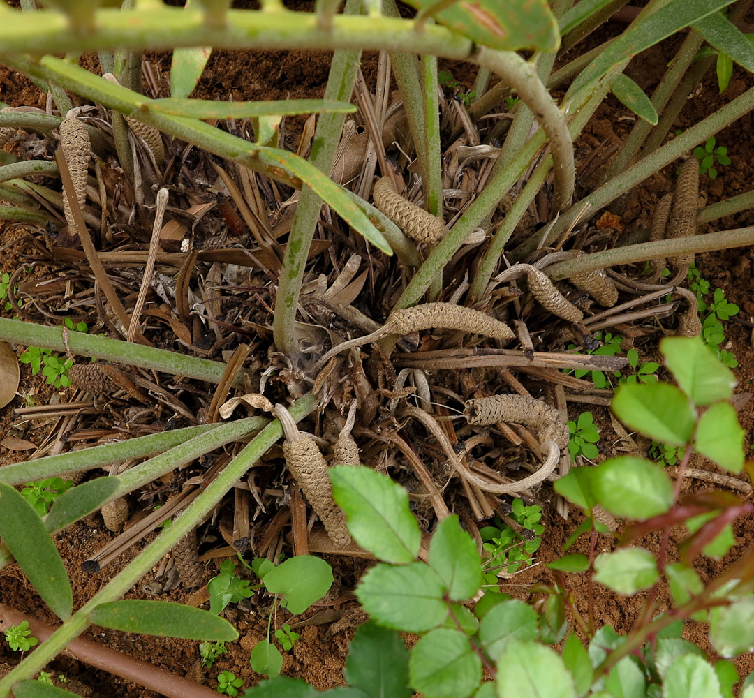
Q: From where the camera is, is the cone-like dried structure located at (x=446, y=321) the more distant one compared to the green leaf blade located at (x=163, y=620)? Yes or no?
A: Yes.
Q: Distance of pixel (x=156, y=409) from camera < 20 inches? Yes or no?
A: No.
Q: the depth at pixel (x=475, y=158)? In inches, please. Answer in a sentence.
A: The depth is 39.4 inches.
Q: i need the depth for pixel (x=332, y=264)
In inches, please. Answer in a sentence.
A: Its depth is about 38.4 inches.
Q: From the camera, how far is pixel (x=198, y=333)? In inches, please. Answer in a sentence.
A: I'd estimate 38.5 inches.
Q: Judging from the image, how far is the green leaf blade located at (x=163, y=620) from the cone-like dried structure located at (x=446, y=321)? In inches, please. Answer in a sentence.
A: It comes to 14.6 inches.
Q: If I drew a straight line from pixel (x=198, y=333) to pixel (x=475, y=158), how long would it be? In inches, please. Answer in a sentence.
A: It comes to 14.3 inches.
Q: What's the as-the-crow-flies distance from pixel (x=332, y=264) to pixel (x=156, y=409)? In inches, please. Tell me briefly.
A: ~9.7 inches
